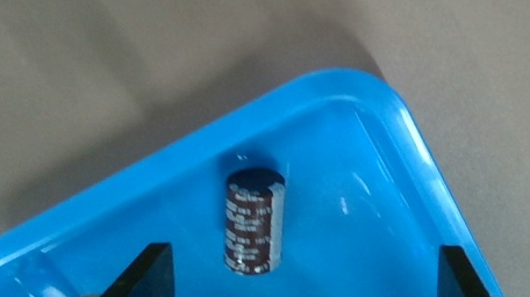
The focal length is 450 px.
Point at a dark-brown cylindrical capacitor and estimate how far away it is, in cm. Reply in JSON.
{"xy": [256, 189], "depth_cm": 21.4}
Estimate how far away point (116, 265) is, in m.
0.25
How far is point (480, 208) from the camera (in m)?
0.25
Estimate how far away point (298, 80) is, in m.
0.19
